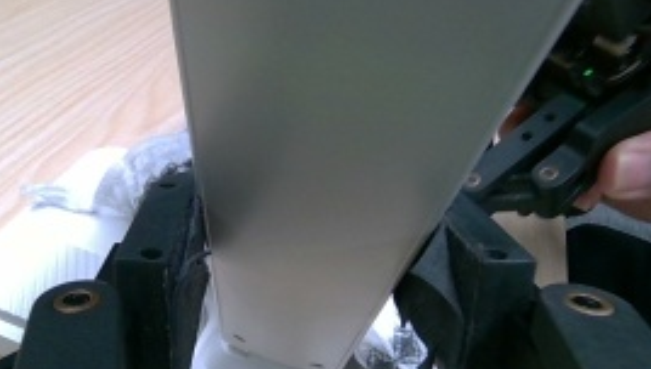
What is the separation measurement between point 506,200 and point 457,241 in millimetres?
101

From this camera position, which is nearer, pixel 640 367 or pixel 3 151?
pixel 640 367

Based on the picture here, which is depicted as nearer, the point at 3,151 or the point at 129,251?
the point at 129,251

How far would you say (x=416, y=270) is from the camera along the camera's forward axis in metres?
0.092

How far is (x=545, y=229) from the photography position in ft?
1.011

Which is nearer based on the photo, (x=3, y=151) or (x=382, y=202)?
(x=382, y=202)

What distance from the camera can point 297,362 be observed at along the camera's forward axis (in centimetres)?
16.6

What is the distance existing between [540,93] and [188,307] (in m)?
0.165

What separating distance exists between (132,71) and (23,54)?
79mm

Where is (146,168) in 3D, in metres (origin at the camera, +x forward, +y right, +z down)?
(0.229, -0.081, -0.007)

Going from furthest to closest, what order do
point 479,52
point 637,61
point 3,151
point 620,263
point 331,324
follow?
point 620,263 > point 3,151 > point 637,61 > point 331,324 > point 479,52

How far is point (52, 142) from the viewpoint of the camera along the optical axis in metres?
0.281

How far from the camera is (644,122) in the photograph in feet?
0.595

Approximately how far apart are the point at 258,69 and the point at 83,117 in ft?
0.929

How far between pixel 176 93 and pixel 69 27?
0.124 meters

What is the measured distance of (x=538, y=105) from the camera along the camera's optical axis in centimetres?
20.9

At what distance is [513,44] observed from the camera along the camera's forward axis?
52 mm

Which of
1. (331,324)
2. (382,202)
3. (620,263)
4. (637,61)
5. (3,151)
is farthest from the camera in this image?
(620,263)

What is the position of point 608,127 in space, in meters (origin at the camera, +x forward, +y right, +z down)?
(0.177, 0.087, -0.018)

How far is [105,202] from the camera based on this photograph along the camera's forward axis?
225 mm

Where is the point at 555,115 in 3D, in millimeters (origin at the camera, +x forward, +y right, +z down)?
(189, 76, -23)

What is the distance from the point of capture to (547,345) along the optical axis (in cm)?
7.2

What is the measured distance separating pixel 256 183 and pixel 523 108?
0.551ft
